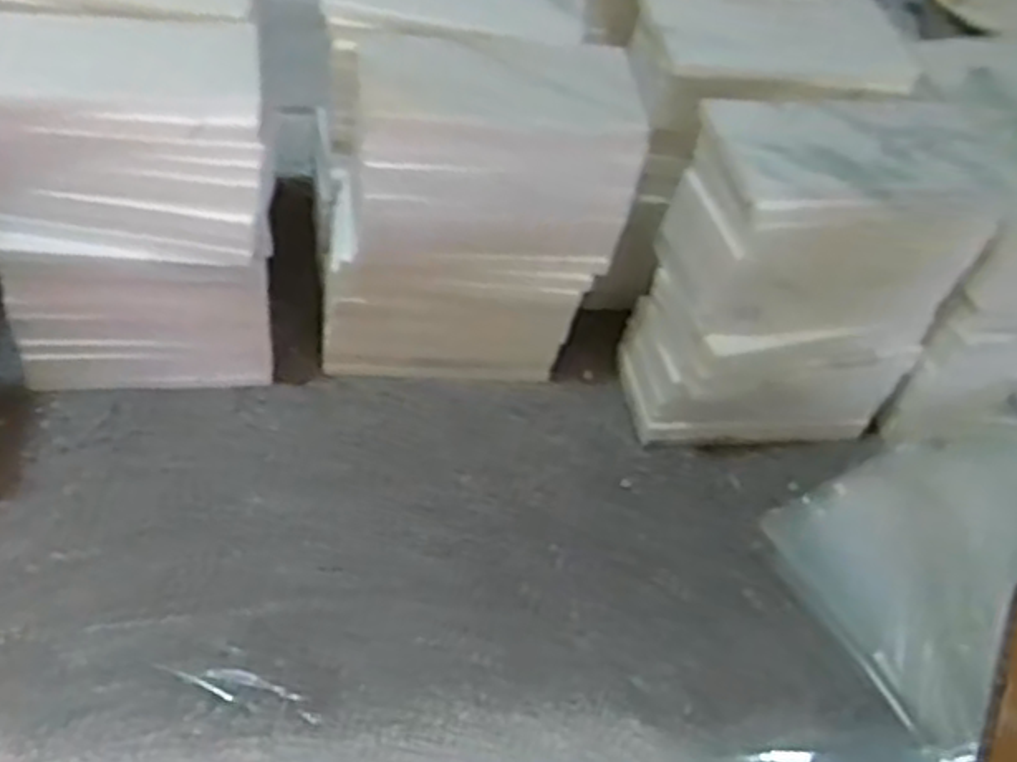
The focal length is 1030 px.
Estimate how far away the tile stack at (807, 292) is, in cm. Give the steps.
Edge pixels: (659, 230), (997, 228)
Actual size ≈ 20.6 cm
Apparent size = √((997 - 659)² + (230 - 228)²) = 338 px
Distance = focal length · actual size / apparent size = 1030 · 20.6 / 338 = 62.8 cm
